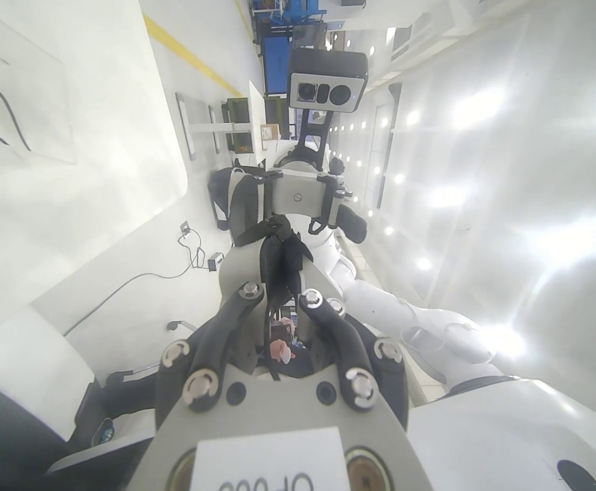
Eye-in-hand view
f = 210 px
Input: Which is further into the scene, pixel <395, 187> or pixel <122, 92>?
Output: pixel <395, 187>
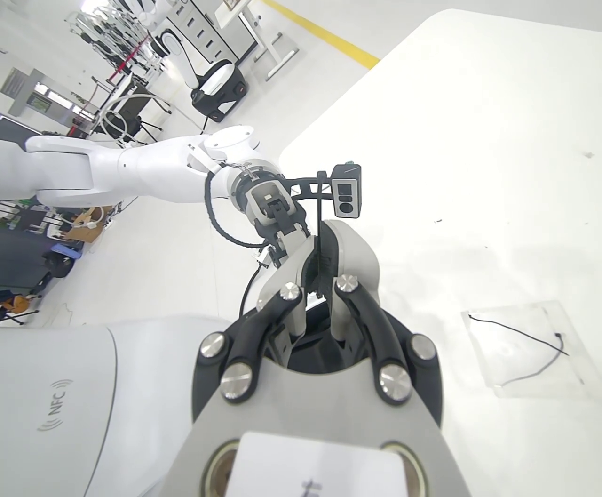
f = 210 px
Input: Which is further into the scene, the table located at <470, 117> or pixel <331, 461>?
Output: table located at <470, 117>
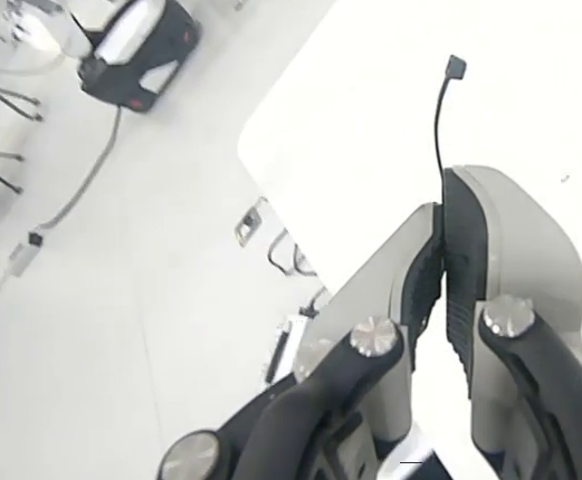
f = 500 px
Input: Which is further into the scene, pixel <220, 325> or pixel <144, 19>?
Output: pixel <144, 19>
